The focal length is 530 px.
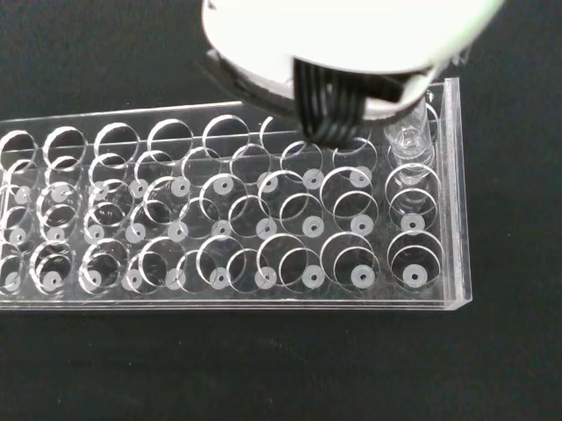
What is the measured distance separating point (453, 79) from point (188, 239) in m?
0.156

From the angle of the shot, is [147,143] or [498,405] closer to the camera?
[498,405]

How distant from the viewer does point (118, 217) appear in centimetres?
29.0

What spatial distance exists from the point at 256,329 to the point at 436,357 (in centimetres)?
8.5

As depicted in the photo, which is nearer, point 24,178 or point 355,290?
point 355,290

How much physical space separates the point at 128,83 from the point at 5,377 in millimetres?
174

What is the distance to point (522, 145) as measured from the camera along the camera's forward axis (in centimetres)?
25.4

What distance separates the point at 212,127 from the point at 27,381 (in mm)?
165

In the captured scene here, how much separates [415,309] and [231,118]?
136 millimetres

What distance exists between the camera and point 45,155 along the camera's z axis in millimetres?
309

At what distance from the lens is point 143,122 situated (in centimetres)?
30.0

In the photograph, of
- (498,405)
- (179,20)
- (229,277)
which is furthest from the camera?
(179,20)

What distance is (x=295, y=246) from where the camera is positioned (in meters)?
0.266

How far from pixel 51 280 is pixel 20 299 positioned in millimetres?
20

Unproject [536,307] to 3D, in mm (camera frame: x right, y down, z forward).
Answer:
(111, 42, 237)

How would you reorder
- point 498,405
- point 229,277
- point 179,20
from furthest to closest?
1. point 179,20
2. point 229,277
3. point 498,405

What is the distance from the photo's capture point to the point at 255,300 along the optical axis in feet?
0.868

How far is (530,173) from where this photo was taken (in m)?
0.250

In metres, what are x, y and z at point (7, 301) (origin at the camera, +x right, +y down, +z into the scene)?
(-0.150, 0.049, 0.294)

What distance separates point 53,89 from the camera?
0.320 meters

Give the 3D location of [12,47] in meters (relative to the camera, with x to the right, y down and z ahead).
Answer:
(-0.167, -0.101, 0.334)

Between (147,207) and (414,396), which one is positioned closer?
(414,396)

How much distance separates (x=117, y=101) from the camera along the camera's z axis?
308mm
